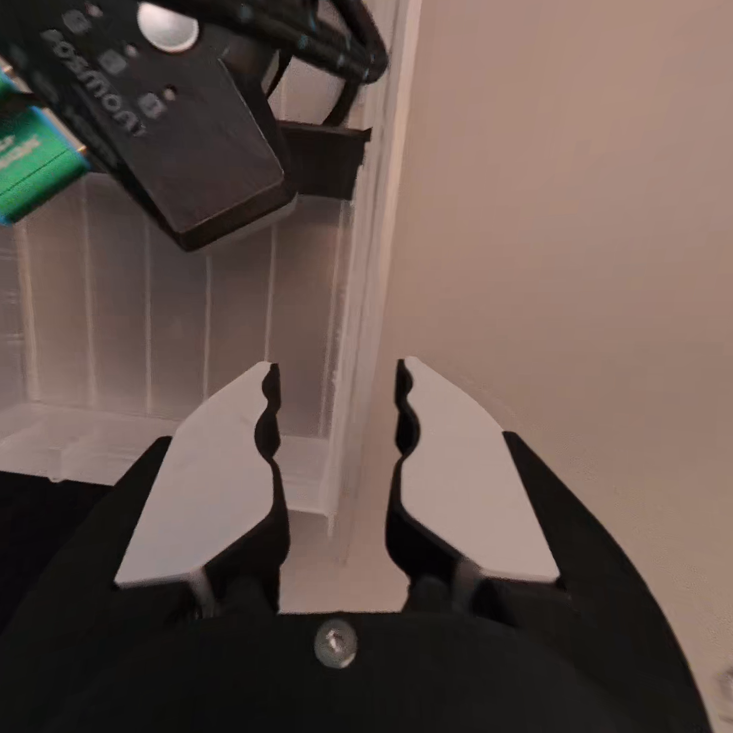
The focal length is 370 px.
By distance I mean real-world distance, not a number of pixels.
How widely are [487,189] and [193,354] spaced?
0.594 feet

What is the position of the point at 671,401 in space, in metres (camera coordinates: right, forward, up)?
(0.168, 0.217, -0.021)

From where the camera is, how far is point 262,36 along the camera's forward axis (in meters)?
0.086

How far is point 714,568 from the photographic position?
24.1 cm

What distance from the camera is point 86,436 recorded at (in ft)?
0.638

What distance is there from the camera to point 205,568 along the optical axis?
6.0 centimetres

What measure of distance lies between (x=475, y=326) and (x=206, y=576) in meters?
0.181

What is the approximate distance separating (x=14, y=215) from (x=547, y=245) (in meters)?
0.217

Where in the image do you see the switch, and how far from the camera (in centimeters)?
(149, 104), 9.5 centimeters

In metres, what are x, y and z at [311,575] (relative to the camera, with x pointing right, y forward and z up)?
(-0.037, 0.230, -0.137)

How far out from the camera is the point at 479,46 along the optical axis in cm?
19.0

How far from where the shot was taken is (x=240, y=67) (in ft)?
0.333

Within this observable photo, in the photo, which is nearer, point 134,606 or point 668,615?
point 134,606

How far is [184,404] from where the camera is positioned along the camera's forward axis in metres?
0.211

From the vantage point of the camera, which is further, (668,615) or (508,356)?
(668,615)

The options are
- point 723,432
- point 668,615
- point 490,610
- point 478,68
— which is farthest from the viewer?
point 668,615

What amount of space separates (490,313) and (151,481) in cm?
18.2

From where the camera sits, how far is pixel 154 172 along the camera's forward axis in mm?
95
